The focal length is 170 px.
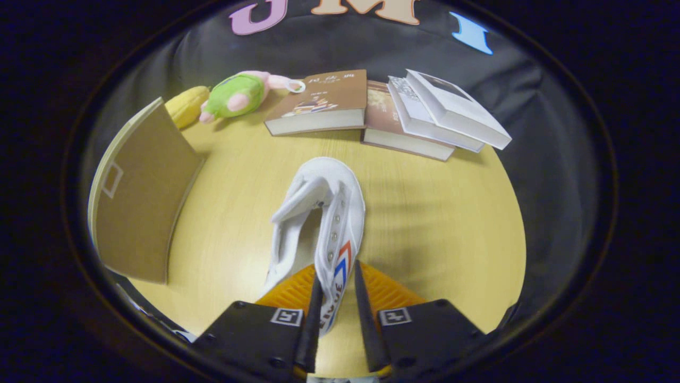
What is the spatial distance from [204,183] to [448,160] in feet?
1.461

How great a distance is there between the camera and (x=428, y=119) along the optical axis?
22.5 centimetres

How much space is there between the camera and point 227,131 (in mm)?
279

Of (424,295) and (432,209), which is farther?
(432,209)

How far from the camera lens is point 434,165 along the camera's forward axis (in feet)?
0.923

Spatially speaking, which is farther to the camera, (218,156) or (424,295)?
(218,156)

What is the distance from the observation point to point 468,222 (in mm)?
229

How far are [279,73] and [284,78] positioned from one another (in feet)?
1.325

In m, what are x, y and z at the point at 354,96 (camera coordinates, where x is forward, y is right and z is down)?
(0.245, 0.018, -0.195)

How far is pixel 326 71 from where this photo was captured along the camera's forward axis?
507mm

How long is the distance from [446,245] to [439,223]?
0.039 m

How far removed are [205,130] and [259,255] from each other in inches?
13.55

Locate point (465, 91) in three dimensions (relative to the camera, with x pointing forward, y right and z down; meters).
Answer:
(0.422, 0.474, -0.478)

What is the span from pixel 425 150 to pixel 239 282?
371 mm

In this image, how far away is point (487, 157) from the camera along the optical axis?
321 mm

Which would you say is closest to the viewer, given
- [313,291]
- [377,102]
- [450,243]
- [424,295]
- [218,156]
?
[313,291]

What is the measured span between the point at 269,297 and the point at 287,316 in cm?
3.0

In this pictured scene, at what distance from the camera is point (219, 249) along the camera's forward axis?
0.598 ft

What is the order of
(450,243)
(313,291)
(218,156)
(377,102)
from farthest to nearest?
(377,102) → (218,156) → (450,243) → (313,291)

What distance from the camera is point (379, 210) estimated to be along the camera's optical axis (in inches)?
9.06

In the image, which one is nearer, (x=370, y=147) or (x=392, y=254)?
(x=392, y=254)

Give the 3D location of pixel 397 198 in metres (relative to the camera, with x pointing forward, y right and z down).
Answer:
(0.241, 0.077, 0.001)

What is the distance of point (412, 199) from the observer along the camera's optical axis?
0.797ft
